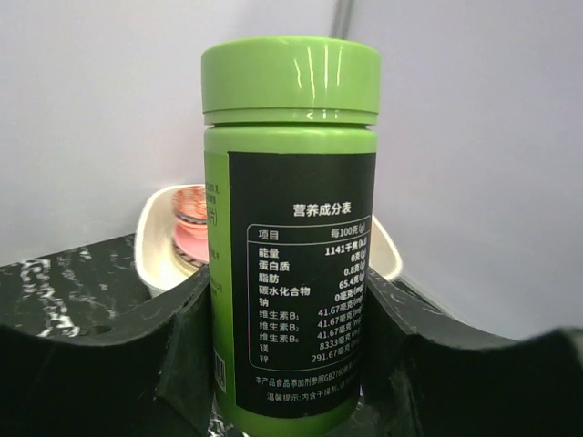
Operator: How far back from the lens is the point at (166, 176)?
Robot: 0.725 metres
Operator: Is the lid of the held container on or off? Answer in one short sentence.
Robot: The lid is on.
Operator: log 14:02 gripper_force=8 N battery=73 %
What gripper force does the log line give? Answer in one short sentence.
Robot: The gripper force is 8 N.
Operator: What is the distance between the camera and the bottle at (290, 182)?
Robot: 0.084 metres
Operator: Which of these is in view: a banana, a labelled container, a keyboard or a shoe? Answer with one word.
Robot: Container
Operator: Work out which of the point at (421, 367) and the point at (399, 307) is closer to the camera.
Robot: the point at (421, 367)
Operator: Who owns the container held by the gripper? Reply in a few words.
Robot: Can't tell from the photo.
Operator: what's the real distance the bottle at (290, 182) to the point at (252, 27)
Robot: 0.693 metres
